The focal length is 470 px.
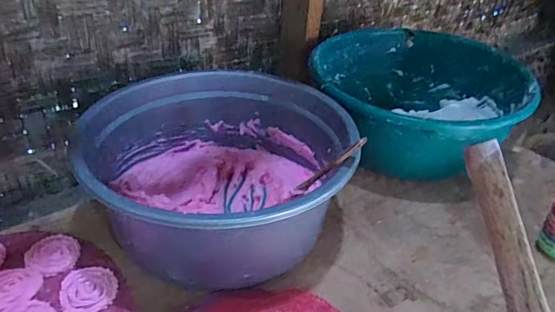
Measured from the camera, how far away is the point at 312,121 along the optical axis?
0.81 meters

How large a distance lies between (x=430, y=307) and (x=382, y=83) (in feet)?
2.09

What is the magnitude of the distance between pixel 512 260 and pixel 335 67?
893 millimetres

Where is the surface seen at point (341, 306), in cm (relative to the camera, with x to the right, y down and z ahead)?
(9.0, 21.2, 65.6)

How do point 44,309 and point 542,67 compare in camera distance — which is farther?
point 542,67

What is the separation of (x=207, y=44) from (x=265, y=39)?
0.15m

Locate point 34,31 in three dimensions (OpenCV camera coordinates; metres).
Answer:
(-0.421, -0.217, 0.811)

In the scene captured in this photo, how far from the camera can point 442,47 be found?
3.565 feet

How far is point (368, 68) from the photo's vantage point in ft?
3.72

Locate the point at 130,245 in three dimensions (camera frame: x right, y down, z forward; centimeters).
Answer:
(-21.5, 13.1, 68.3)

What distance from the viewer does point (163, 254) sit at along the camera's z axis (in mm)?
648

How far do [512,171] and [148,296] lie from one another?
734 millimetres

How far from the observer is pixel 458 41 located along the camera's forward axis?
1.05 meters

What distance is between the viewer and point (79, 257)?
2.321 feet

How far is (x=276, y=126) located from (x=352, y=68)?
1.102 ft

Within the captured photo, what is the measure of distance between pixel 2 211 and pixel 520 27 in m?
1.90

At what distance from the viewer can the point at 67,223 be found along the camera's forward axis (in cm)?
77.1

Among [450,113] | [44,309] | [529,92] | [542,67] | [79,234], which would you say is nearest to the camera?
[44,309]

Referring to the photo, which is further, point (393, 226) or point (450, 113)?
point (450, 113)

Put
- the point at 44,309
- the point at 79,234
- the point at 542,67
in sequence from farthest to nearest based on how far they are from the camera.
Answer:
the point at 542,67 > the point at 79,234 > the point at 44,309

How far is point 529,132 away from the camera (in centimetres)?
204.3

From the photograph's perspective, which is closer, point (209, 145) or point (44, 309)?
point (44, 309)

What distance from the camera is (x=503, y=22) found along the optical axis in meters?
1.77
